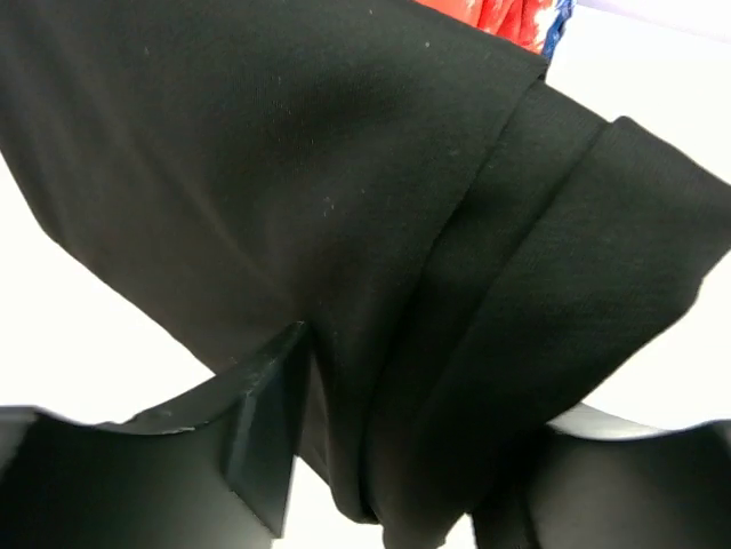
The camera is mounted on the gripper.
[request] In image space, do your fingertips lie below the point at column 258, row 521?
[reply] no
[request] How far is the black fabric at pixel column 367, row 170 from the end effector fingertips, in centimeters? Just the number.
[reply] 6.2
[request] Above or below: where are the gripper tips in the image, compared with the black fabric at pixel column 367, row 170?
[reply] below
